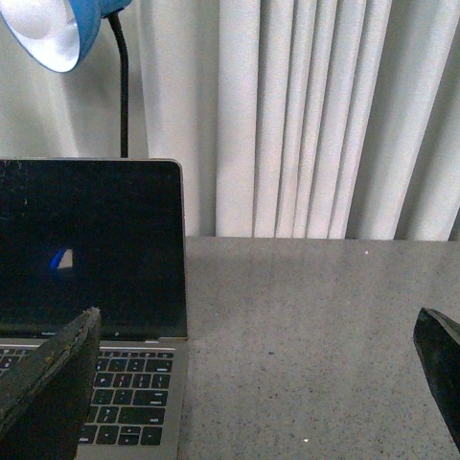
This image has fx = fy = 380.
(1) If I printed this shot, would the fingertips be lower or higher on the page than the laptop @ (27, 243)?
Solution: lower
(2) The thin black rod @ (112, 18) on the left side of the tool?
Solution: yes
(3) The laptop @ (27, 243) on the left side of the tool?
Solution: yes
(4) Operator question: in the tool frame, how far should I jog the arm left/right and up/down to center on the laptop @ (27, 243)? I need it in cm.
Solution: left by 19, down by 12
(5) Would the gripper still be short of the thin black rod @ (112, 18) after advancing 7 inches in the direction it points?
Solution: yes
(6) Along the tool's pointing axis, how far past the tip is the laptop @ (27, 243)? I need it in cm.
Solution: 23
